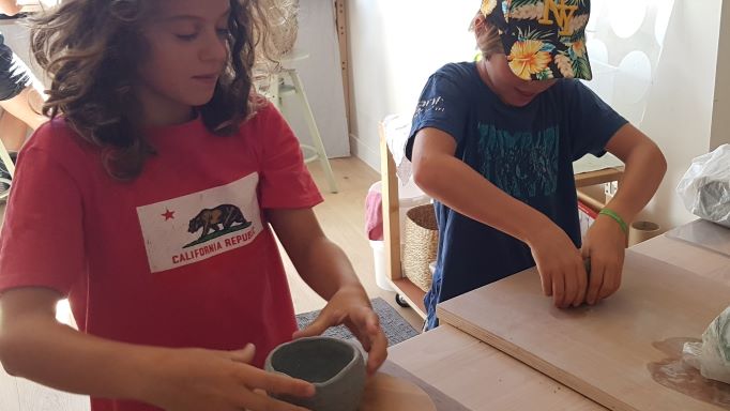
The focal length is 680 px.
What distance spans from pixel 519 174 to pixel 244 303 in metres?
0.49

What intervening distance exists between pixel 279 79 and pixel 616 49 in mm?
1793

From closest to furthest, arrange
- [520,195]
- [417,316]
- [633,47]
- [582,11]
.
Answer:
[582,11] < [520,195] < [633,47] < [417,316]

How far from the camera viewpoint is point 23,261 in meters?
0.64

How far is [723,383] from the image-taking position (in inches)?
26.8

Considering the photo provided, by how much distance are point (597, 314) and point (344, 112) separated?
2.88m

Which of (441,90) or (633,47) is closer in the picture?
(441,90)

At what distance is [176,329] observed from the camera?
792 millimetres

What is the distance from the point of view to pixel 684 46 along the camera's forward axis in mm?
1394

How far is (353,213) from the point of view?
2949 millimetres

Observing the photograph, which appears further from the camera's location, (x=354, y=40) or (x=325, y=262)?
(x=354, y=40)

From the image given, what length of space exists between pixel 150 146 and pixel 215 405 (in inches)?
12.9

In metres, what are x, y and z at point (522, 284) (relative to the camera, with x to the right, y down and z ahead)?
(0.21, 0.11, 0.91)

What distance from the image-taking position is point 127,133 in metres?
0.73

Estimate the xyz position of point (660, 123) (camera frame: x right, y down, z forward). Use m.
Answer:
(0.65, -0.18, 1.48)

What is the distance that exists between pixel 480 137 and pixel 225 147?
42 cm

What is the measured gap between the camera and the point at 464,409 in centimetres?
67

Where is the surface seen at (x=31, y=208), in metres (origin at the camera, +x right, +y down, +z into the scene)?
(-0.32, 0.00, 0.66)

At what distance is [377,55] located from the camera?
3164 mm

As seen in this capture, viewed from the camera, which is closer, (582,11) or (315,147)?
(582,11)

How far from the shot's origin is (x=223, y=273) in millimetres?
798

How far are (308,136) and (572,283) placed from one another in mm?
2842

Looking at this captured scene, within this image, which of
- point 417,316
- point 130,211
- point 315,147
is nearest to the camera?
point 130,211
